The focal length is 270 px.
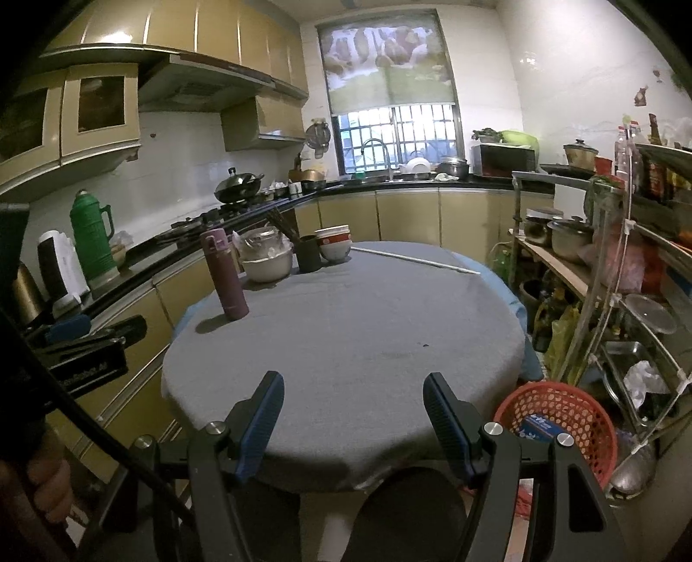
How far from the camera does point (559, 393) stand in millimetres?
348

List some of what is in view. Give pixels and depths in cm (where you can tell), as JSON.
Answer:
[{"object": "lid", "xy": [260, 235], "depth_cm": 73.5}, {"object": "thin rod", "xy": [414, 259], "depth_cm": 78.8}, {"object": "purple flask", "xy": [225, 277], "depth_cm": 56.8}, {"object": "red mesh basket", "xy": [562, 415]}, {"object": "metal shelf rack", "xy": [614, 283]}, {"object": "dark cup", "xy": [308, 255], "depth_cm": 80.3}]

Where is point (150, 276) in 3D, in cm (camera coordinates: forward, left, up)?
(64.2, 60.0, 8.7)

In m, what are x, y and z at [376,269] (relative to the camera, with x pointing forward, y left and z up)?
(0.762, -0.078, 0.102)

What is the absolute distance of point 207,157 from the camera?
4.545 ft

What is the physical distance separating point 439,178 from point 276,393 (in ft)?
6.059

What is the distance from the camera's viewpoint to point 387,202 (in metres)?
1.690

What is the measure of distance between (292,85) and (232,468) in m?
2.348

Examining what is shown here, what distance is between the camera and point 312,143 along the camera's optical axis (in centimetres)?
205.5

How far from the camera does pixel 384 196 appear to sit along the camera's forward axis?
1670 mm

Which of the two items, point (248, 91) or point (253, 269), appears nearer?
point (253, 269)

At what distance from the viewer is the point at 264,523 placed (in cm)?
26.1

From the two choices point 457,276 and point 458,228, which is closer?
point 457,276

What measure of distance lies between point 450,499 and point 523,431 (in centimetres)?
22.3

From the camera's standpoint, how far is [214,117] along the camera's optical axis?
52.97 inches

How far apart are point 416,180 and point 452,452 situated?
6.006 ft

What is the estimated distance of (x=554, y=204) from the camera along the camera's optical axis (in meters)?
1.314

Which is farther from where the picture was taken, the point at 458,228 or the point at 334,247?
the point at 458,228
